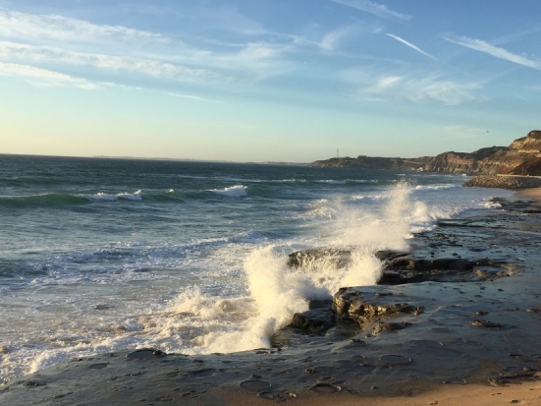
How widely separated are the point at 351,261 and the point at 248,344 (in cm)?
635

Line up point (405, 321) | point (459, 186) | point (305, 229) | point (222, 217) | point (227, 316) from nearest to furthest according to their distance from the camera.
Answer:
point (405, 321)
point (227, 316)
point (305, 229)
point (222, 217)
point (459, 186)

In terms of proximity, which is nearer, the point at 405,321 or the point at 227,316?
the point at 405,321

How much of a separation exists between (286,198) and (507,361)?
4505cm

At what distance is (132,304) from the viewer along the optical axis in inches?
458

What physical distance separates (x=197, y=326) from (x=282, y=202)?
37161mm

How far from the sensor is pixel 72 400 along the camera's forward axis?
19.9ft

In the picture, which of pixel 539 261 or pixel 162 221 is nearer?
pixel 539 261

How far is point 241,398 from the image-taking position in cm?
600

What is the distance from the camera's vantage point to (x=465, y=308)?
31.9ft

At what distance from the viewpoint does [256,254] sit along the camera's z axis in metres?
16.9

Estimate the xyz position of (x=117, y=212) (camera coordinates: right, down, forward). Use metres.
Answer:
(-9.56, 0.66, 32.90)

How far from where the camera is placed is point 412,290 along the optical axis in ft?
36.9

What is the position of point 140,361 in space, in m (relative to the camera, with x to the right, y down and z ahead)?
(-1.83, 2.25, 7.28)

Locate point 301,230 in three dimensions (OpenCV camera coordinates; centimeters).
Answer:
(159, 140, 2585)

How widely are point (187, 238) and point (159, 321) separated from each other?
1316cm

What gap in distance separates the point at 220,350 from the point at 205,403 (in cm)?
278

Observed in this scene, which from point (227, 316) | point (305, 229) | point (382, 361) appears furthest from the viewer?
point (305, 229)

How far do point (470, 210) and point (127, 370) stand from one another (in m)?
31.9

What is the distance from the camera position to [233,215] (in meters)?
33.6

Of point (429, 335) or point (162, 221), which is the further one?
point (162, 221)

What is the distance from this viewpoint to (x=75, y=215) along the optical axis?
30.3 metres

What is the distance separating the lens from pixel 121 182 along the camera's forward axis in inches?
2545
